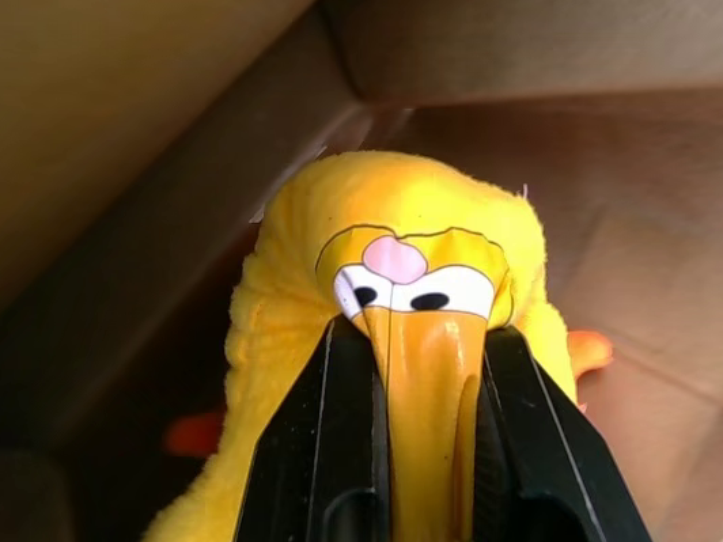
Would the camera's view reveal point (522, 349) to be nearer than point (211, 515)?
Yes

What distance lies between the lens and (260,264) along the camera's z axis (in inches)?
4.73

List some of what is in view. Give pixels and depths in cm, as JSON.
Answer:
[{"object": "yellow plush toy", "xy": [407, 226], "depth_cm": 7.9}]

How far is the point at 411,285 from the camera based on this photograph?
0.075 meters

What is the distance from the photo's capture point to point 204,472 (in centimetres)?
11.6

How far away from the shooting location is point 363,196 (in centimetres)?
8.4

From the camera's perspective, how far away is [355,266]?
7.8cm

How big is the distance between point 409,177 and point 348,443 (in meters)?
0.042

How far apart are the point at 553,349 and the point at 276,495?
0.057 m

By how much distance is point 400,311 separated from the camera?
7.4 cm

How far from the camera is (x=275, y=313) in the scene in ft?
0.378

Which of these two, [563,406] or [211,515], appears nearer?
[563,406]

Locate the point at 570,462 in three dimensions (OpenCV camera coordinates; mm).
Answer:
(24, 22, 62)

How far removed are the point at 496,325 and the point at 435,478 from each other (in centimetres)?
2.3

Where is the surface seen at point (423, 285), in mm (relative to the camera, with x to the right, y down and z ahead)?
(9, 2, 75)

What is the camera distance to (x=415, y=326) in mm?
73
